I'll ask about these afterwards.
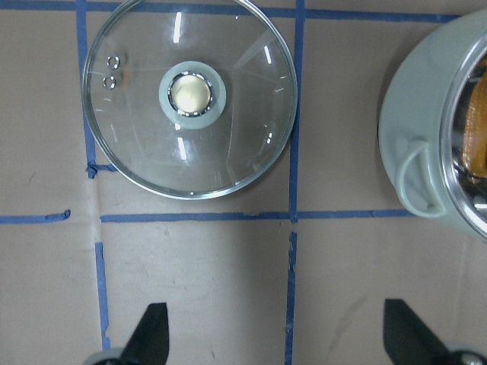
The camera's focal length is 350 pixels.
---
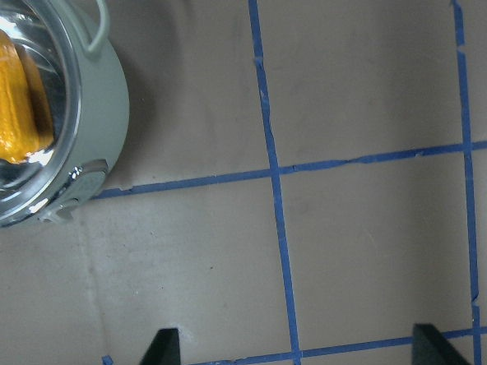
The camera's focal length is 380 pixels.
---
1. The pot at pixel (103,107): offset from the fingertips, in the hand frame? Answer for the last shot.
left 6.6 inches, up 4.9 inches and forward 8.5 inches
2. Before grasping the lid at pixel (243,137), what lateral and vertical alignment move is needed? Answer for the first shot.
left 0.6 inches and up 3.3 inches
